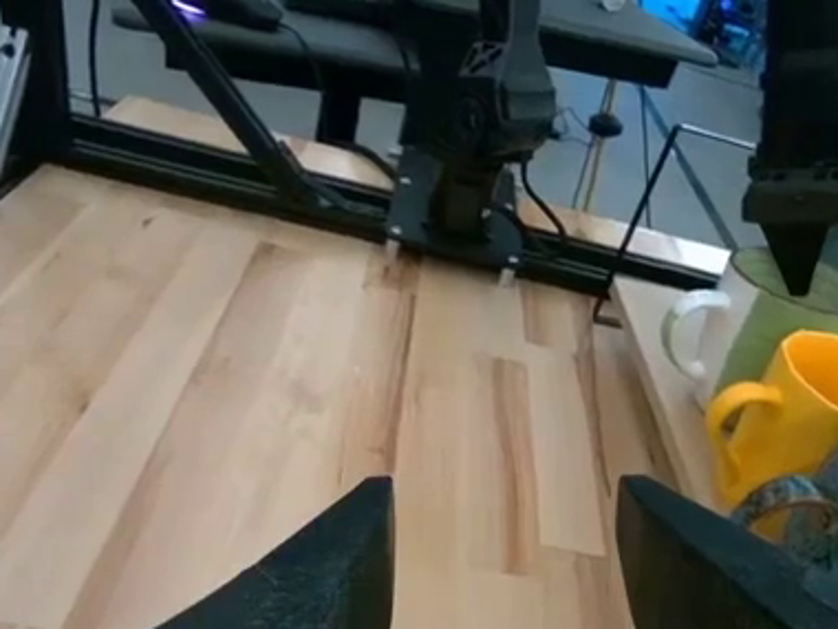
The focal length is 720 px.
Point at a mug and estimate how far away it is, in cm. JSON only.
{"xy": [753, 312], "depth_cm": 43.1}
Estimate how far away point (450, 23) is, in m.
0.88
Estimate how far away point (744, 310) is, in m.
0.43
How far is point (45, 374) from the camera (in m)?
0.43
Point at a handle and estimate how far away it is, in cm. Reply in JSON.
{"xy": [704, 299], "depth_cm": 45.2}
